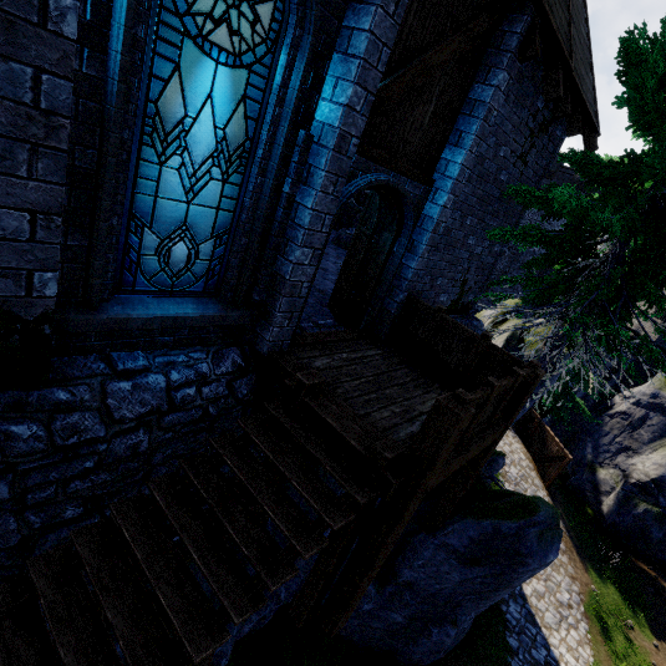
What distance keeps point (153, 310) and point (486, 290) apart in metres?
35.4

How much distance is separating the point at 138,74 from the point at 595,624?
63.5ft

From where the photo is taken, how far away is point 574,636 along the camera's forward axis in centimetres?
1252

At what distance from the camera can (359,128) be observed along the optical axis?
4959mm

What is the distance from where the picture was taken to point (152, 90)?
3821 millimetres

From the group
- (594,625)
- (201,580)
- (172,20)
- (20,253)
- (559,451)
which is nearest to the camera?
(20,253)

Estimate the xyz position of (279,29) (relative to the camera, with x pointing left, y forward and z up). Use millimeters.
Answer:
(530, 4273, 3102)

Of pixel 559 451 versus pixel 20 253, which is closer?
pixel 20 253

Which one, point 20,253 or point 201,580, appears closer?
point 20,253

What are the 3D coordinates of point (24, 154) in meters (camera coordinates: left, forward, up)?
(2.19, 3.06, 1.26)

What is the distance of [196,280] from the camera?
512cm

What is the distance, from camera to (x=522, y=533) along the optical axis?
24.5 ft

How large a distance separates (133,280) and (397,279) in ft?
15.6

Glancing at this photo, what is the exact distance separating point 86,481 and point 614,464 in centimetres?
2415

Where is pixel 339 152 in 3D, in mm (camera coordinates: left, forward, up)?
(-94, 4938, 2177)

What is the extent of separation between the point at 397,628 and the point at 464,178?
9.77m

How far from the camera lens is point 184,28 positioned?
3.75 meters

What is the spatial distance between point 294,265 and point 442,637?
8.99 m

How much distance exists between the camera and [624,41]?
696 cm

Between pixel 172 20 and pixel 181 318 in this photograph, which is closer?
pixel 172 20

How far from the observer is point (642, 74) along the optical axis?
22.2ft

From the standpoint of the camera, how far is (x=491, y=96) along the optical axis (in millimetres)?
6443

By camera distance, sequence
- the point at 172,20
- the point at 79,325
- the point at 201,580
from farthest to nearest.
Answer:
1. the point at 201,580
2. the point at 79,325
3. the point at 172,20
